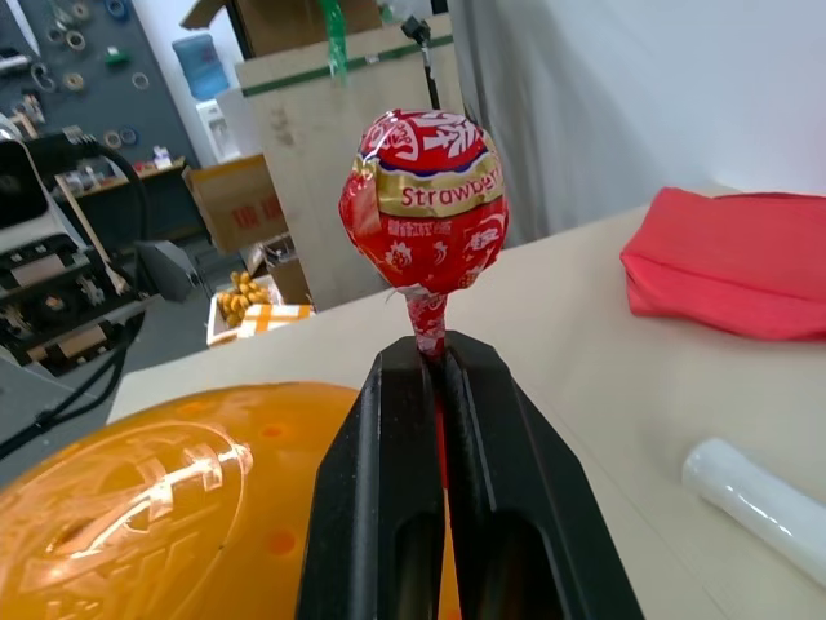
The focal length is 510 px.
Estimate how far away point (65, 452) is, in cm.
12.7
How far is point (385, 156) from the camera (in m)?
0.08
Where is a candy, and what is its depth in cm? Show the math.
Pixel: (423, 200)
Opposite edges: (376, 119), (477, 277)
Apparent size = sqrt((477 - 376)^2 + (277 - 119)^2) = 188 px
Actual size: about 3.0 cm
Distance from the camera = focal length * actual size / apparent size = 510 * 3.0 / 188 = 8.1 cm
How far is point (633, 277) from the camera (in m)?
0.48
